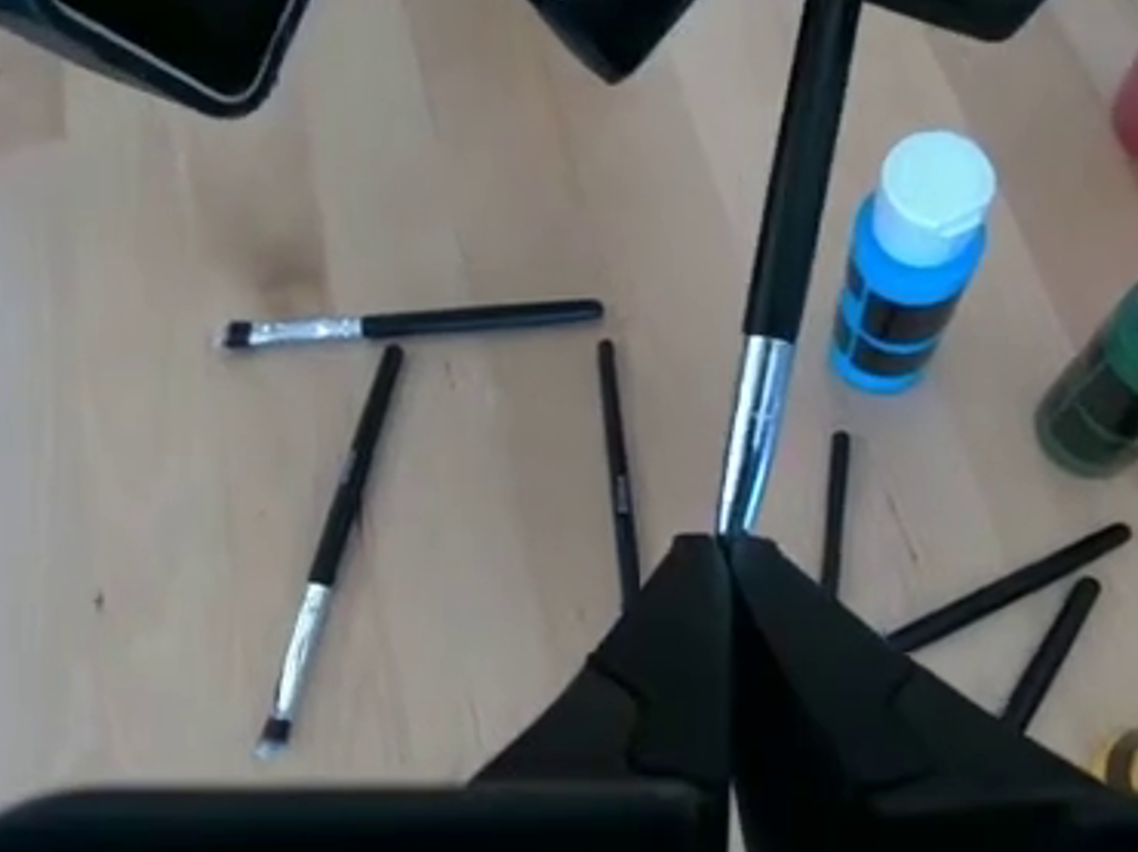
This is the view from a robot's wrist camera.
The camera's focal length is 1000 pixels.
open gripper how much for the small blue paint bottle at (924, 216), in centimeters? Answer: 3.1 cm.
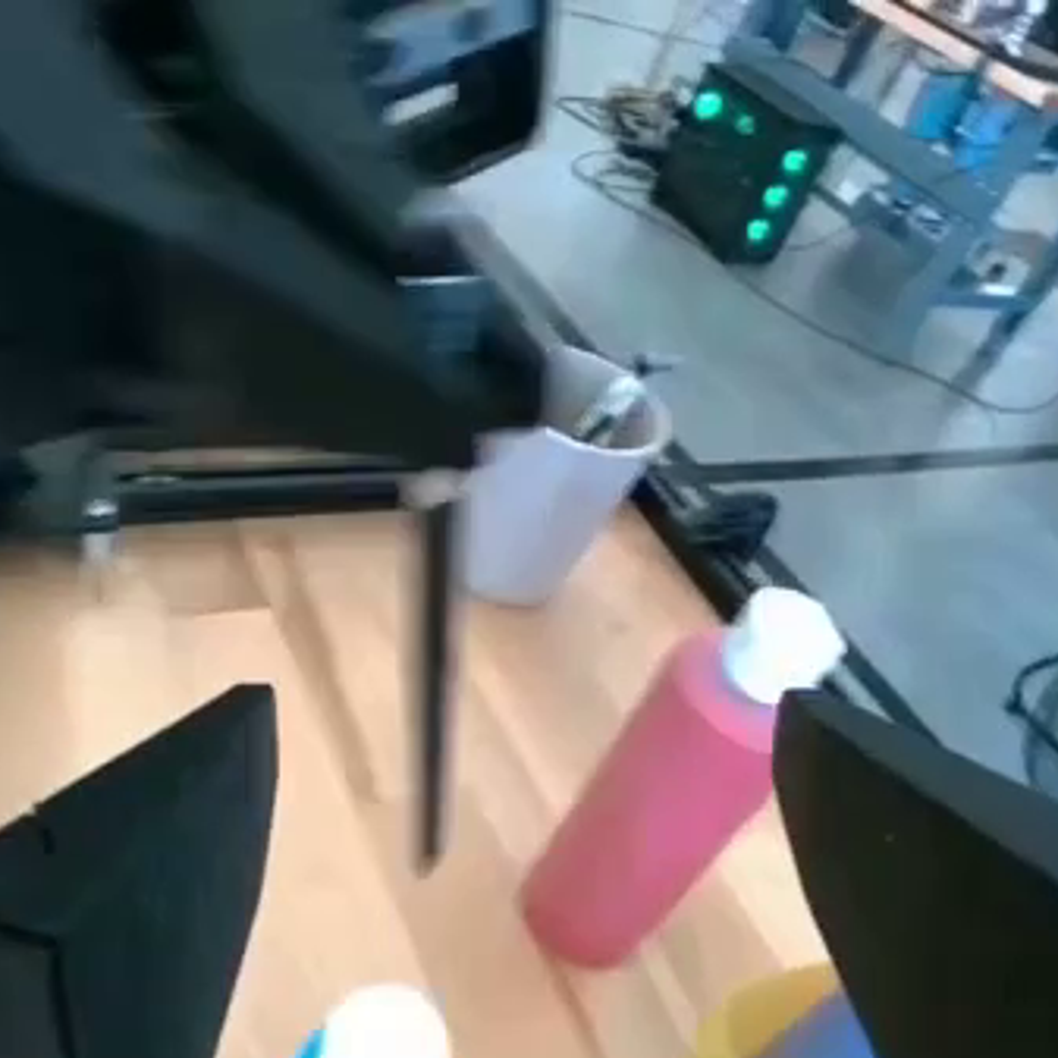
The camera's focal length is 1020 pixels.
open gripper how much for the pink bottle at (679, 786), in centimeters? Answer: 4.5 cm.
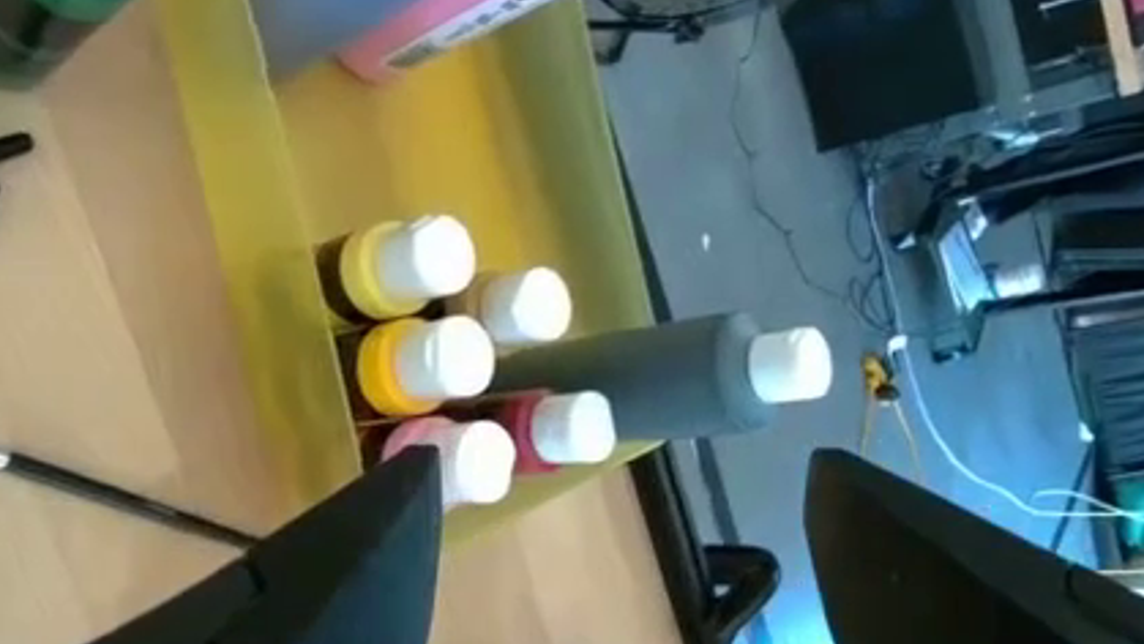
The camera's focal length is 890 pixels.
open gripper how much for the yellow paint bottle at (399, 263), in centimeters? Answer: 3.2 cm.
